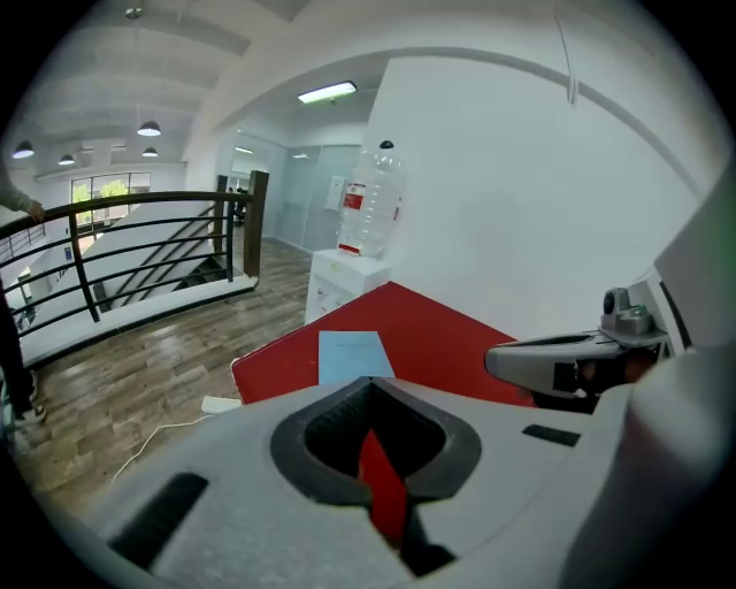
How much distance separates the camera from point 216,379?
823 mm
Report the depth value at point 392,270.
911 mm
I want the one farther from the camera, point 351,349 or point 349,265.
point 349,265
